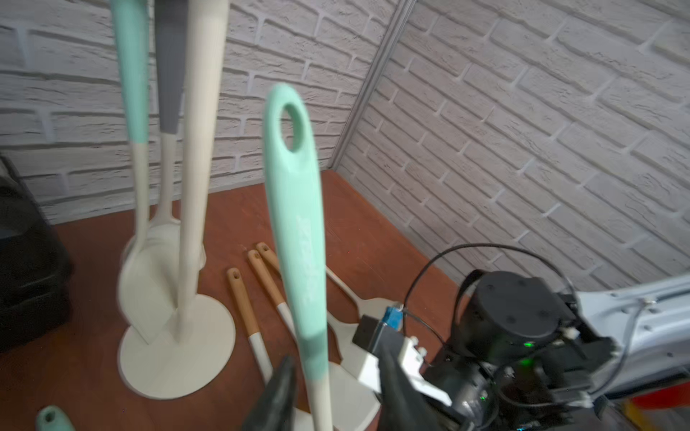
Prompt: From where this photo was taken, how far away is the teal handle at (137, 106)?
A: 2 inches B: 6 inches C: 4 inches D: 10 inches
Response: B

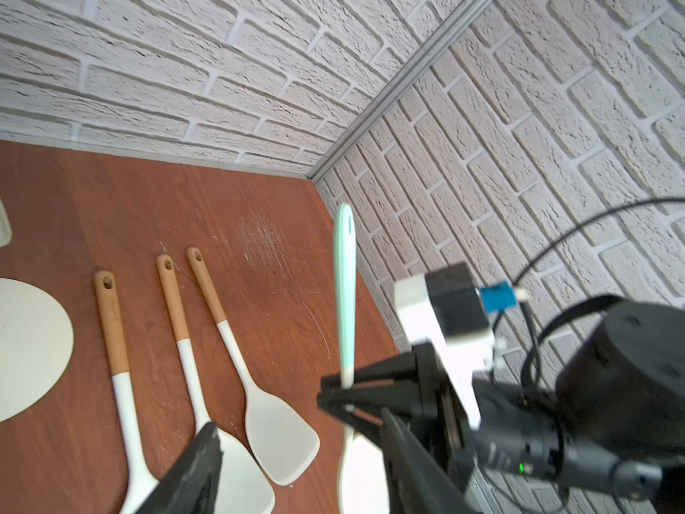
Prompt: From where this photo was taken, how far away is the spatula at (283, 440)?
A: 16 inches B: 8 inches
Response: A

